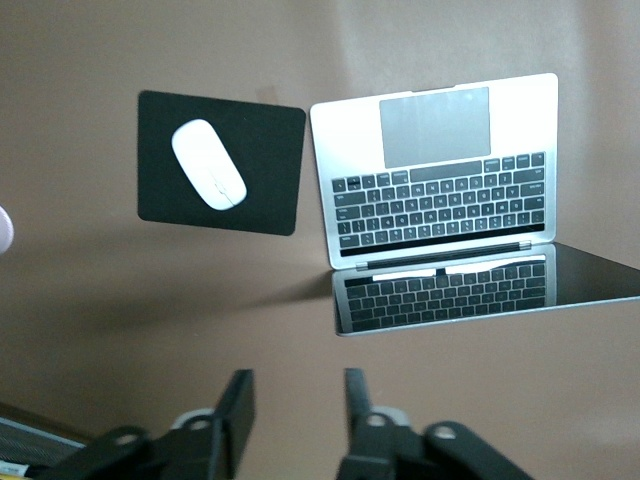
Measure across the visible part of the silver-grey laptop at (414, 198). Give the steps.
Actual size ≈ 30.2 cm
Endpoints: (323, 211), (555, 180)
Size in pixels = sqrt((555 - 323)^2 + (211 - 180)^2) = 234 px
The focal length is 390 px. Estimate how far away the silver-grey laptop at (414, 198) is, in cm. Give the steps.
Depth = focal length * actual size / size in pixels = 390 * 30.2 / 234 = 50.3 cm
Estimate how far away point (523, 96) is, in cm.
46.9
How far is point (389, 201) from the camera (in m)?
0.50
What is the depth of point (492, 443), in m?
0.59
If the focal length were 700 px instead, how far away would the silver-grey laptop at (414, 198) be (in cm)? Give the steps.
Depth = focal length * actual size / size in pixels = 700 * 30.2 / 234 = 90.3 cm
